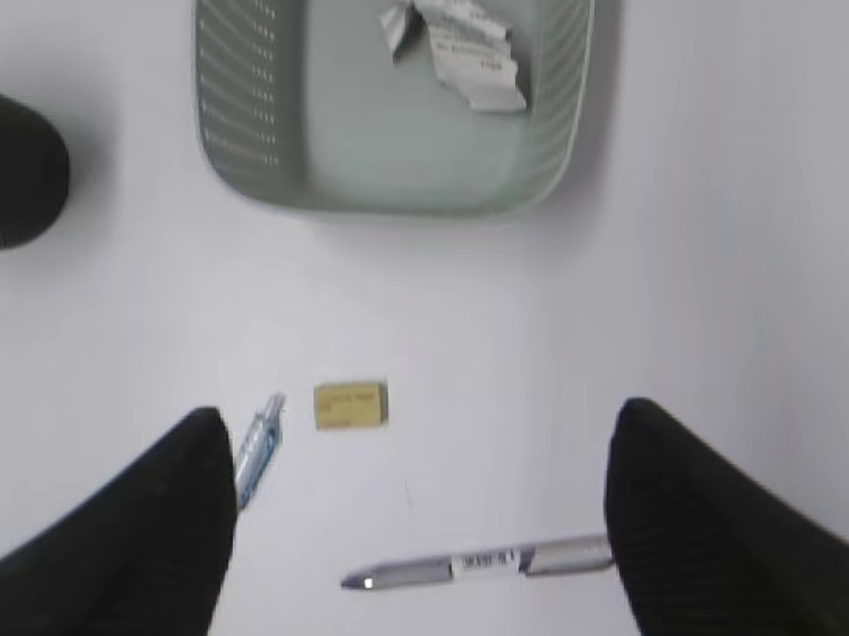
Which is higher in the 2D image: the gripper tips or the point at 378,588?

The gripper tips are higher in the 2D image.

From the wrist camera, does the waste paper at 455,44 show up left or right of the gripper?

Right, that's it.

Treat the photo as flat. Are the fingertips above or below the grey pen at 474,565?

The fingertips appear above the grey pen at 474,565 in the photo.

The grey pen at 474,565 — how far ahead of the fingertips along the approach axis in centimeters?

Close to 18.8 cm.

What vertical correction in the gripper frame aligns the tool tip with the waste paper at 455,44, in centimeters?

The gripper's vertical error to the waste paper at 455,44, expressed in its own frame, is 3.4 cm up.

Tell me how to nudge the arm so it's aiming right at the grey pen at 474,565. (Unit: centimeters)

That's 2.8 cm to the right and 19.9 cm down.

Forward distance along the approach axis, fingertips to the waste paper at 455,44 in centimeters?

Estimated 29.5 cm.

